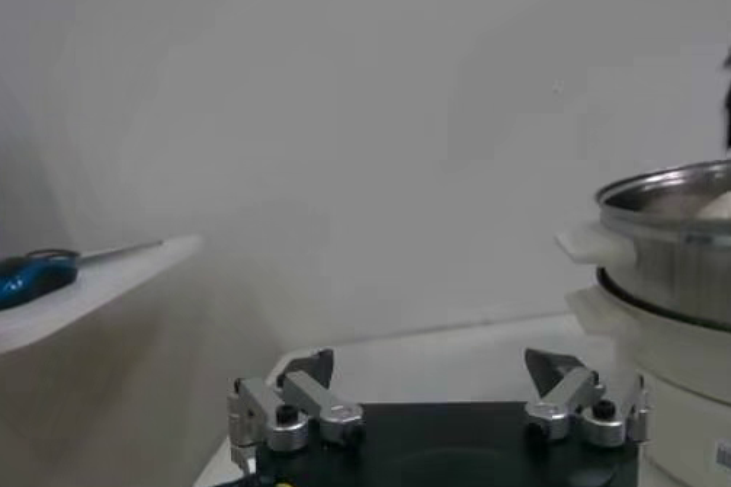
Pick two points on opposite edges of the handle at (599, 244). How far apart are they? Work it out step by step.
Actual size ≈ 5.7 cm
Endpoints: (560, 244), (634, 244)
Apparent size = 634 − 560 = 74 px
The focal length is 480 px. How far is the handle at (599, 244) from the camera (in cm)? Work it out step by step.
Distance = focal length × actual size / apparent size = 480 × 5.7 / 74 = 37.0 cm
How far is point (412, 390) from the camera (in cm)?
58.1
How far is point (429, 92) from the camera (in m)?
0.658
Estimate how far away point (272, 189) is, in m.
0.706
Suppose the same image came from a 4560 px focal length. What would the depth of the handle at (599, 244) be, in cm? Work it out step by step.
Distance = focal length × actual size / apparent size = 4560 × 5.7 / 74 = 351.2 cm
